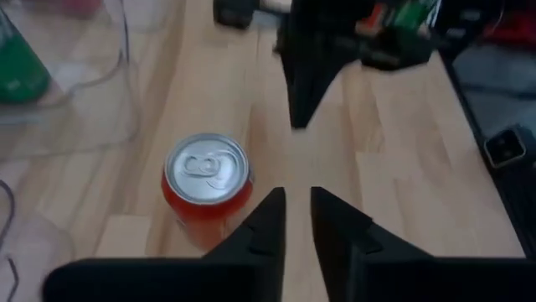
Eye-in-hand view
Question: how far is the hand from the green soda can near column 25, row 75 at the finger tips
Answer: 353 millimeters

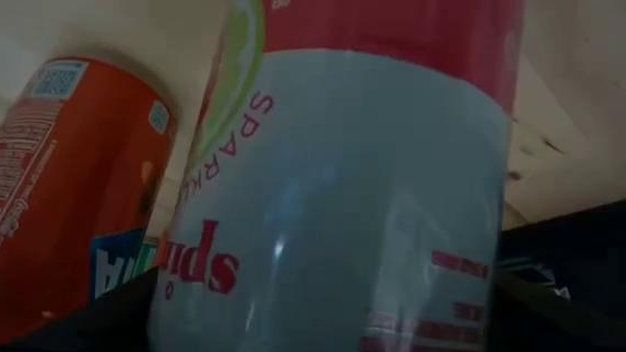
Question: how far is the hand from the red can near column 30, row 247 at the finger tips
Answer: 86 millimeters

